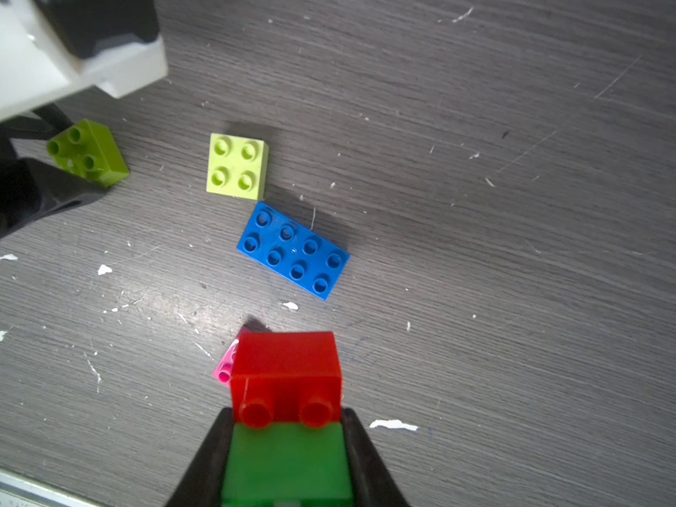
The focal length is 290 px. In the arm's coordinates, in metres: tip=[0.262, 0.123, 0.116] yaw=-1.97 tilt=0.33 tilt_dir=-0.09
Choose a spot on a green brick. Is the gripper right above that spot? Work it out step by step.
Green brick: at (286, 462)
Where the gripper would land: (314, 312)
Error right in the image ≈ -0.001 m
Error up in the image ≈ 0.007 m (measured in the arm's xy plane; from this camera angle, the point appears below the landing spot)
Image right, in the arm's axes = (cos(yaw), sin(yaw)) = (cos(-1.97), sin(-1.97)) = (-0.389, -0.921)
Image up, in the arm's axes = (-sin(yaw), cos(yaw)) = (0.921, -0.389)
Move = error right × image right + error up × image up = -0.001 × (-0.389, -0.921) + 0.007 × (0.921, -0.389) = (0.007, -0.002) m
New position = tip + move = (0.262, 0.123) + (0.007, -0.002) = (0.269, 0.121) m
Distance to move = √(0.007² + (-0.002)²) = 0.007 m
Lined up (within 0.02 m)? 0.007 < 0.02, so yes
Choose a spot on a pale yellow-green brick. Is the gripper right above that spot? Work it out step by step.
Pale yellow-green brick: at (238, 165)
Where the gripper would land: (314, 312)
Error right in the image ≈ -0.044 m
Error up in the image ≈ 0.090 m
Image right, in the arm's axes = (cos(yaw), sin(yaw)) = (cos(-1.97), sin(-1.97)) = (-0.389, -0.921)
Image up, in the arm's axes = (-sin(yaw), cos(yaw)) = (0.921, -0.389)
Move = error right × image right + error up × image up = -0.044 × (-0.389, -0.921) + 0.090 × (0.921, -0.389) = (0.100, 0.006) m
New position = tip + move = (0.262, 0.123) + (0.100, 0.006) = (0.362, 0.129) m
Distance to move = √(0.100² + 0.006²) = 0.100 m
Lined up (within 0.02 m)? 0.100 ≥ 0.02, so no
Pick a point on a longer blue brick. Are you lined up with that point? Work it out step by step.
Longer blue brick: at (292, 249)
Where the gripper would land: (314, 312)
Error right in the image ≈ -0.013 m
Error up in the image ≈ 0.044 m
Image right, in the arm's axes = (cos(yaw), sin(yaw)) = (cos(-1.97), sin(-1.97)) = (-0.389, -0.921)
Image up, in the arm's axes = (-sin(yaw), cos(yaw)) = (0.921, -0.389)
Move = error right × image right + error up × image up = -0.013 × (-0.389, -0.921) + 0.044 × (0.921, -0.389) = (0.046, -0.005) m
New position = tip + move = (0.262, 0.123) + (0.046, -0.005) = (0.308, 0.118) m
Distance to move = √(0.046² + (-0.005)²) = 0.046 m
Lined up (within 0.02 m)? 0.046 ≥ 0.02, so no
